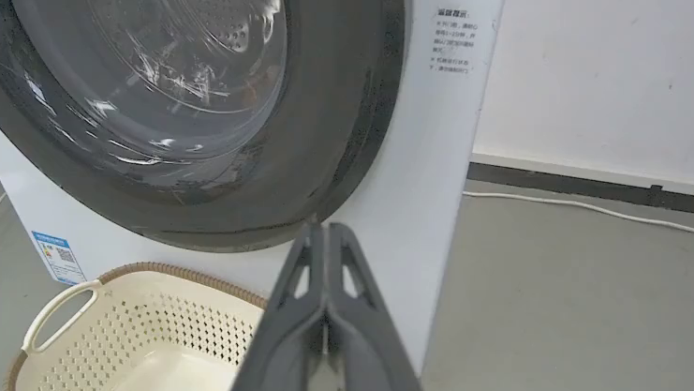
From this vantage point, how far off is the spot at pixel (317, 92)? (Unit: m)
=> 0.361 meters
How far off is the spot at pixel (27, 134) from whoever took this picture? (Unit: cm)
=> 48.9 centimeters
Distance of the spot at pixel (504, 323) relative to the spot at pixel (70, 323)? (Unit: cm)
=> 62.2 centimeters
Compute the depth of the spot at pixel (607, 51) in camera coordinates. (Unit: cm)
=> 82.2 centimeters
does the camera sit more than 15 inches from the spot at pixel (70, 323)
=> yes
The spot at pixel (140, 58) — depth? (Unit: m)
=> 0.478 meters
